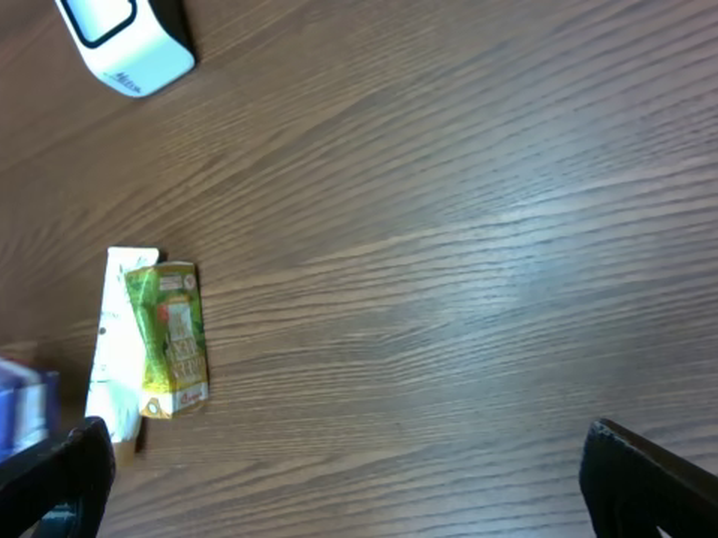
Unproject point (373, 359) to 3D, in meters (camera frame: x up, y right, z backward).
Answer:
(-0.073, 0.011, -0.393)

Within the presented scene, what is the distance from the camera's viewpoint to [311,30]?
1.377 feet

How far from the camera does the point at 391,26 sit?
1.287ft

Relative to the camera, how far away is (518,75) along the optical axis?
0.354 meters

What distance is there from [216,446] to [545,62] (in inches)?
16.70

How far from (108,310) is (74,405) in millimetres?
139

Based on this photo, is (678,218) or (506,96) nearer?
(678,218)

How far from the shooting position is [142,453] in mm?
483

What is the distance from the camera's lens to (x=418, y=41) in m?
0.384

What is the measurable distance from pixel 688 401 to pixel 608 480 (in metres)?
0.283

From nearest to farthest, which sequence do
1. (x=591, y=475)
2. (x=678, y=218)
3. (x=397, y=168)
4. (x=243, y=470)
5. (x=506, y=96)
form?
(x=591, y=475) → (x=678, y=218) → (x=506, y=96) → (x=397, y=168) → (x=243, y=470)

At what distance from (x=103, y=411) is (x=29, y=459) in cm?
43.1

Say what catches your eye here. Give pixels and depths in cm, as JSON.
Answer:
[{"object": "scanner", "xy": [124, 38], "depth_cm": 42.1}]

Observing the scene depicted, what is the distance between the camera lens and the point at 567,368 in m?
0.338

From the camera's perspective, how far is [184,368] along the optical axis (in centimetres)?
42.4

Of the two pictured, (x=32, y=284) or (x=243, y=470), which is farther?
(x=32, y=284)

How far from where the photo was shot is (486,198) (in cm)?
36.1

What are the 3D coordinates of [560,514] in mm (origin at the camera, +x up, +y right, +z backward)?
(-170, 139, -338)
